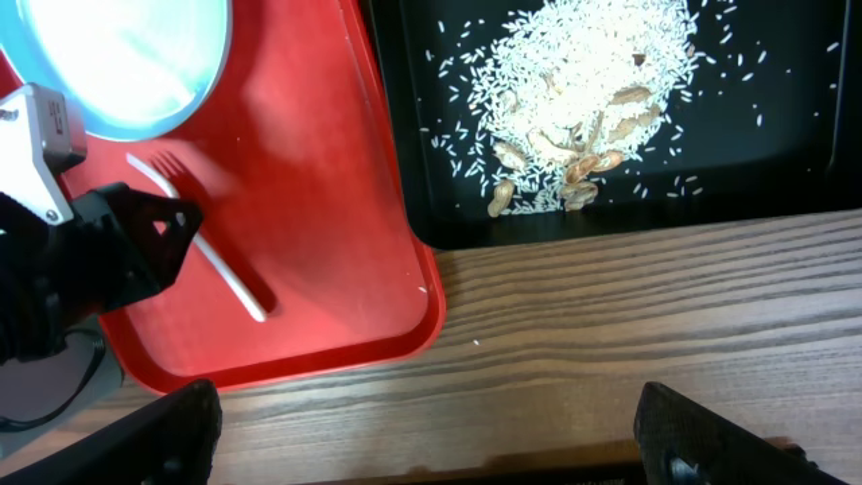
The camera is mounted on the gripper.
Question: What's the camera depth reading for the black tray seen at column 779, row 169?
Answer: 26.4 cm.

Question: What's the sideways correction so the jaws line up with the black tray?
Answer: 21.4 cm right.

